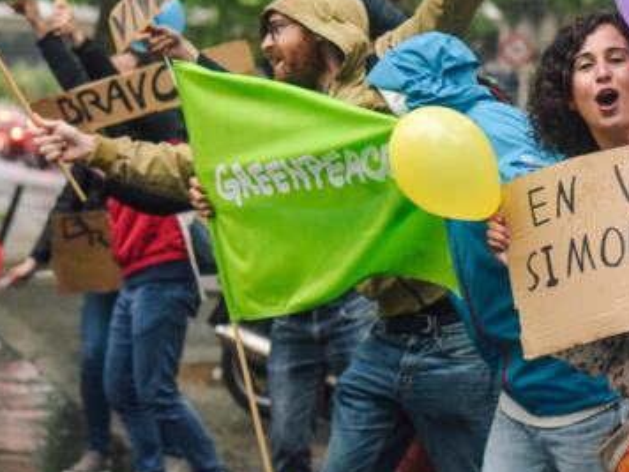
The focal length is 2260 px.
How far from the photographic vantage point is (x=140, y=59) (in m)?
8.79

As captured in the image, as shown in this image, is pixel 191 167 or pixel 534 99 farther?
pixel 191 167

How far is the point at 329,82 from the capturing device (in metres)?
6.37

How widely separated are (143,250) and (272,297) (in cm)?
258

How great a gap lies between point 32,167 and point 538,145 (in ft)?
229

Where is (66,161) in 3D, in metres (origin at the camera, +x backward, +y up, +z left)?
(-6.58, 0.22, 0.72)

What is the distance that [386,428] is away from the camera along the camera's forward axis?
241 inches

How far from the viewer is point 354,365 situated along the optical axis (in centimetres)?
618

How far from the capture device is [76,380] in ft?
45.1

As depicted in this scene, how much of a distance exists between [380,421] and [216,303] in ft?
17.2

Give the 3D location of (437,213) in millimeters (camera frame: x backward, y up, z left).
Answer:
(-5044, 51, -274)

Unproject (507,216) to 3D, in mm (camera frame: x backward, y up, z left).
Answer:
(-4940, 43, -424)

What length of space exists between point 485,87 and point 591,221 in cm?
98

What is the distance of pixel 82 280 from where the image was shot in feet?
30.4

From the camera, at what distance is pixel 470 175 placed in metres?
4.91

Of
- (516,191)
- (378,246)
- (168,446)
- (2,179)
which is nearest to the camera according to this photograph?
(516,191)

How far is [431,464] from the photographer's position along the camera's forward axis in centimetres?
650

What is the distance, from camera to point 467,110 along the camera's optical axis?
17.6 ft

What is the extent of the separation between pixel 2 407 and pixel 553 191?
8.00 m

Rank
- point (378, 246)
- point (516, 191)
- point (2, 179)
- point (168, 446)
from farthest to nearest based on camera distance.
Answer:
1. point (2, 179)
2. point (168, 446)
3. point (378, 246)
4. point (516, 191)

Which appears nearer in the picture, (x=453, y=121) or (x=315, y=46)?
(x=453, y=121)

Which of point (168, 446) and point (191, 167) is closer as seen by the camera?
point (191, 167)

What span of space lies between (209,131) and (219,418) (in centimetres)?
590
